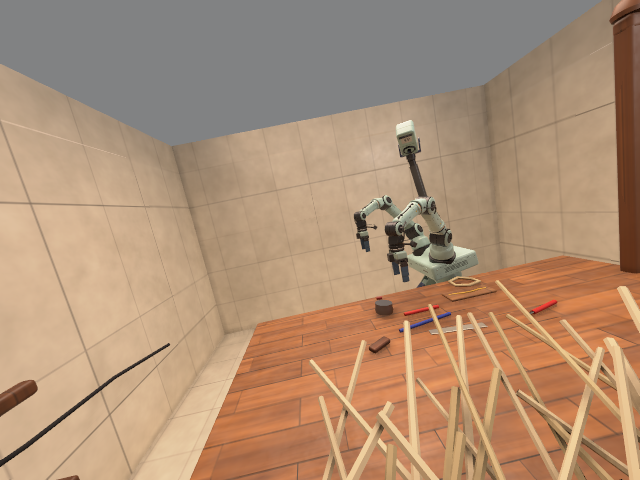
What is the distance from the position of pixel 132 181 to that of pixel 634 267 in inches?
119.99

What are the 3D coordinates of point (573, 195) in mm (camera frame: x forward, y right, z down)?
(2008, 2233, -392)

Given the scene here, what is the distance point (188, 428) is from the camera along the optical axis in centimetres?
157.2

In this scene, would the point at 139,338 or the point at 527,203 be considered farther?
the point at 527,203

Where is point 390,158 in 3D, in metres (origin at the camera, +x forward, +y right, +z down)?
(2.699, 0.835, -0.965)

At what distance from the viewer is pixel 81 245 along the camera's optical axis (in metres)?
1.327

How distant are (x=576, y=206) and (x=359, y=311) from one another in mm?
2317

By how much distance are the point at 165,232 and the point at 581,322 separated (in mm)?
2700

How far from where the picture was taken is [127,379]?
56.47 inches

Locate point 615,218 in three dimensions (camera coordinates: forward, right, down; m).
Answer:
(1.766, 2.289, -0.167)

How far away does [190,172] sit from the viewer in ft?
8.495

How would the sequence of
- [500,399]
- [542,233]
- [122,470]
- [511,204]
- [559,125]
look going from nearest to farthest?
[500,399]
[122,470]
[559,125]
[542,233]
[511,204]

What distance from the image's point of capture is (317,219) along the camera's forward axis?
2738 millimetres

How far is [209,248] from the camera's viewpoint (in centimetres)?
270.7

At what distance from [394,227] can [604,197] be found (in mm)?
2114

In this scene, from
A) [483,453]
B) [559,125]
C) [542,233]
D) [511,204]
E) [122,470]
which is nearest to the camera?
[483,453]

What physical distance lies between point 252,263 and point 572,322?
8.520ft

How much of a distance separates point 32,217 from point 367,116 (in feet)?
9.179

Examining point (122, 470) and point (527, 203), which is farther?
point (527, 203)

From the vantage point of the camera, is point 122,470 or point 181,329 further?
point 181,329

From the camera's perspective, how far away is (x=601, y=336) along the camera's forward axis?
2.256ft

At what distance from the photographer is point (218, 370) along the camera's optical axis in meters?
2.151

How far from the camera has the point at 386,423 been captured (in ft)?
1.003
